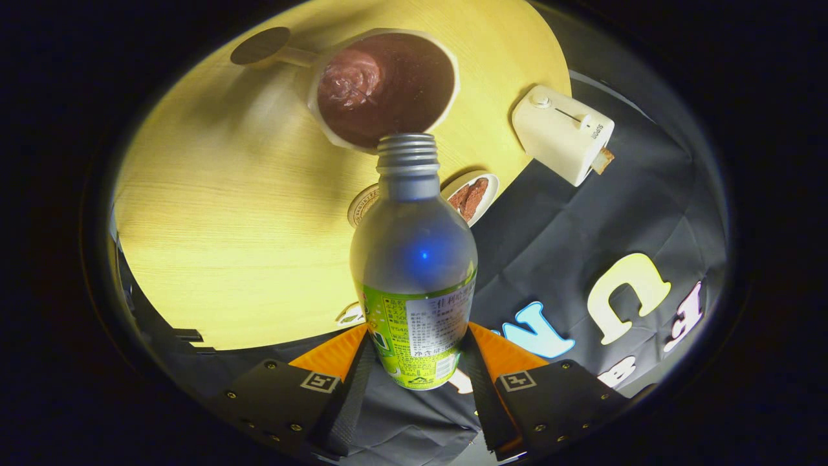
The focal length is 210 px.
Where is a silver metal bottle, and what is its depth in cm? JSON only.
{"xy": [412, 244], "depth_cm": 7.9}
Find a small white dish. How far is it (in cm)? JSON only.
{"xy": [467, 178], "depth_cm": 36.4}
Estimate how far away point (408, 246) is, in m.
0.078
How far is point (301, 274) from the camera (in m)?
0.329
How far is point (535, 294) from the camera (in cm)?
56.5
